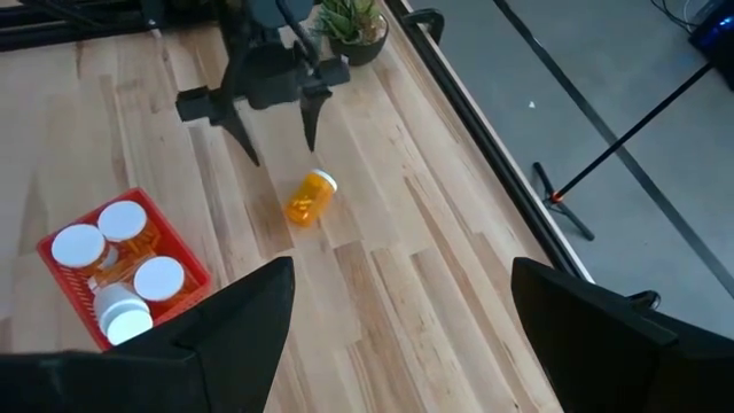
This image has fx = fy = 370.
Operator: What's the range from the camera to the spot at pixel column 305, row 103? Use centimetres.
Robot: 41.4 centimetres
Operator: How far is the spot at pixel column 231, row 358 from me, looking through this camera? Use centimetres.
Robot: 6.9 centimetres
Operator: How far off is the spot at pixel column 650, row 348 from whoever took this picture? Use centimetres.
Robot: 6.1 centimetres
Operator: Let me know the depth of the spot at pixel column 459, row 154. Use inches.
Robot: 22.8 inches
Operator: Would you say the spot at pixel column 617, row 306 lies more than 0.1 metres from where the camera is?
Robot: no
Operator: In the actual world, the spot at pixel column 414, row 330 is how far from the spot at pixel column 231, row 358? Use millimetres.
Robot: 406 millimetres
